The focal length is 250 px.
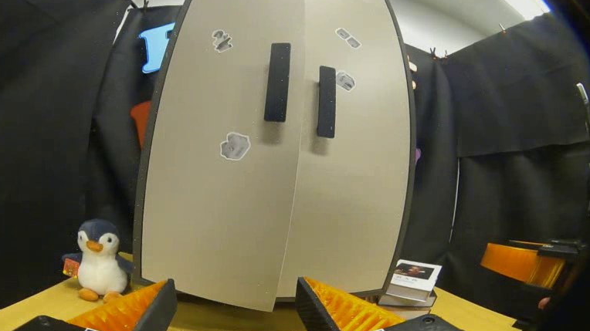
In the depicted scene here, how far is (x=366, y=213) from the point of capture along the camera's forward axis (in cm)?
43.6

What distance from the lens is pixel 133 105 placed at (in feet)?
2.999

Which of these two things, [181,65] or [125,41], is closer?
[181,65]

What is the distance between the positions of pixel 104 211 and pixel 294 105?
3.351ft

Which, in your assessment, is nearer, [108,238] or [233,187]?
[233,187]

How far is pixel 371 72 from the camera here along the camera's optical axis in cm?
45.1

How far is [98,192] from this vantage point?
2.763 feet

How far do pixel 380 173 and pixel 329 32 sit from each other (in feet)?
1.051

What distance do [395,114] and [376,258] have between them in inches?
12.55

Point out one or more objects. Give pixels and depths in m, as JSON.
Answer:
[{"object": "plush penguin", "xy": [99, 268], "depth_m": 0.415}]

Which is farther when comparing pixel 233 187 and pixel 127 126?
pixel 127 126

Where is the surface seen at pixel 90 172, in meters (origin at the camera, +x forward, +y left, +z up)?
(0.830, 0.885, -0.027)

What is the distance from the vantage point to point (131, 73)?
0.915 m

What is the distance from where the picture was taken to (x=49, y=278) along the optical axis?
0.503 m

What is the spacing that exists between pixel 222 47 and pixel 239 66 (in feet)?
0.222

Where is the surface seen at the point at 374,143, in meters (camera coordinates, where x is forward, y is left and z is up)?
(0.443, -0.148, 0.045)

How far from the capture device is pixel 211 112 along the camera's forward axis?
1.235 ft

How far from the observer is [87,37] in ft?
2.133
